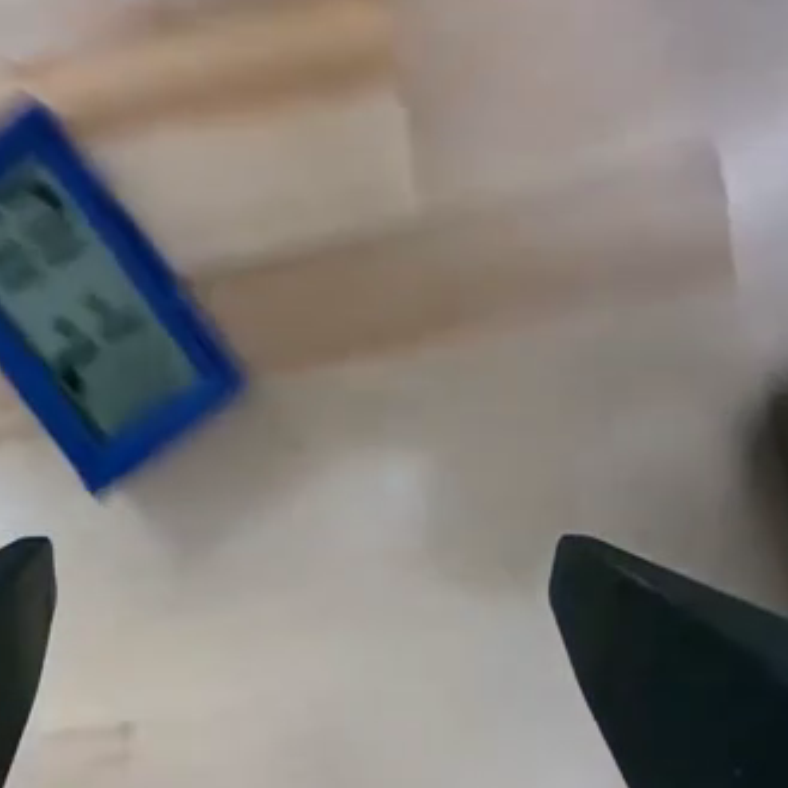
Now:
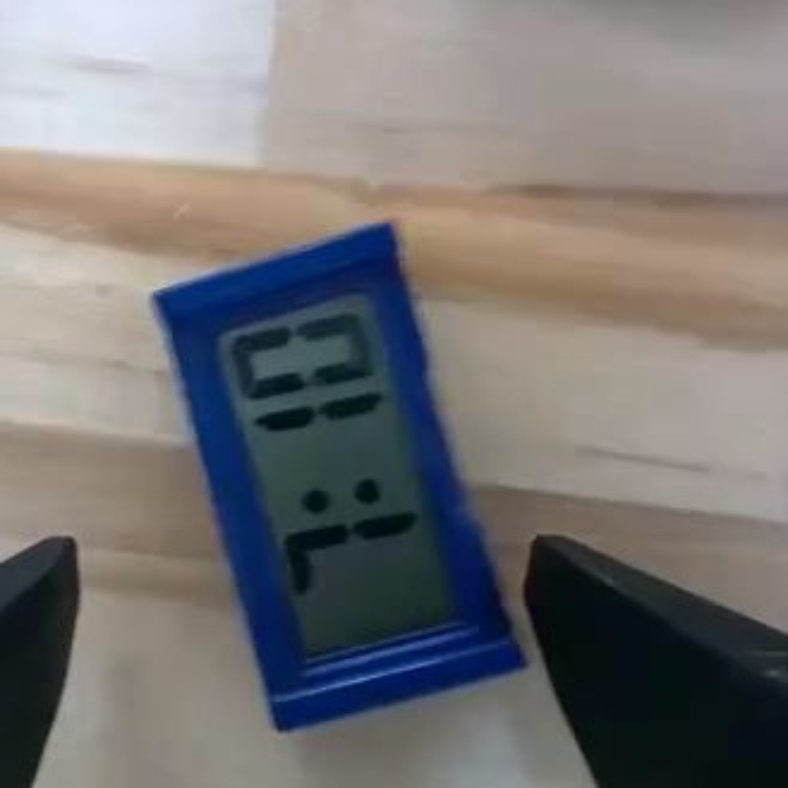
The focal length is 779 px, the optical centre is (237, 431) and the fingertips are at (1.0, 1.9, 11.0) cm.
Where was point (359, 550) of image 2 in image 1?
[111, 354]
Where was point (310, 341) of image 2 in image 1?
[14, 210]
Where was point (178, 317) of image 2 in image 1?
out of view
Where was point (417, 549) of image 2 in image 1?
[152, 339]
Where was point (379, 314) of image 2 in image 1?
[54, 170]
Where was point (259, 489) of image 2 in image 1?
[23, 336]
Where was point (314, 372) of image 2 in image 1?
[26, 233]
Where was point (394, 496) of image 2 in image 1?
[120, 305]
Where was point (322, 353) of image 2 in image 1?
[26, 216]
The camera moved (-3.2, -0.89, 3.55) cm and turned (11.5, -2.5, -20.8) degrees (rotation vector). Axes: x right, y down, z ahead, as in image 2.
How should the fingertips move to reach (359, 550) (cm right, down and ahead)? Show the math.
Same point in image 1: (111, 354)
Lens distortion: small
With the camera's turn undone = (111, 354) rotated by (-11.5, 2.5, 20.8) degrees = (153, 474)
Disparity in x = 153 - 359 = -206 px
Pixels from centre = 153 - 237 = -84 px
Depth = (focal length * move right - pixels from centre * move ahead) / disparity = (779 * (-3.2) - (-84) * 3.55) / (-206) = (-2492.8 - (-298.2)) / (-206) = -2194.6 / (-206) = 10.7 cm
Right of the camera = (x - centre x) * depth / focal length = (359 - 237) * 10.7 / 779 = 1.7 cm
Down from the camera = (y - centre y) * depth / focal length = (550 - 431) * 10.7 / 779 = 1.6 cm
Offset = (right, down, depth) - fingertips = (1.7, 1.6, 10.7) - (1.0, 1.9, 11.0) = (0.7, -0.3, -0.3) cm
Would the fingertips close on that exact spot? yes
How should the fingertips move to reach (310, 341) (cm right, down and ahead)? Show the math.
Same point in image 1: (14, 210)
Lens distortion: small
With the camera's turn undone = (14, 210) rotated by (-11.5, 2.5, 20.8) degrees = (119, 315)
Disparity in x = 119 - 310 = -191 px
Pixels from centre = 119 - 237 = -118 px
Depth = (focal length * move right - pixels from centre * move ahead) / disparity = (779 * (-3.2) - (-118) * 3.55) / (-191) = (-2492.8 - (-418.9)) / (-191) = -2073.9 / (-191) = 10.9 cm
Right of the camera = (x - centre x) * depth / focal length = (310 - 237) * 10.9 / 779 = 1.0 cm
Down from the camera = (y - centre y) * depth / focal length = (341 - 431) * 10.9 / 779 = -1.3 cm
Offset = (right, down, depth) - fingertips = (1.0, -1.3, 10.9) - (1.0, 1.9, 11.0) = (0.0, -3.2, -0.1) cm
Would the fingertips close on that exact spot? no
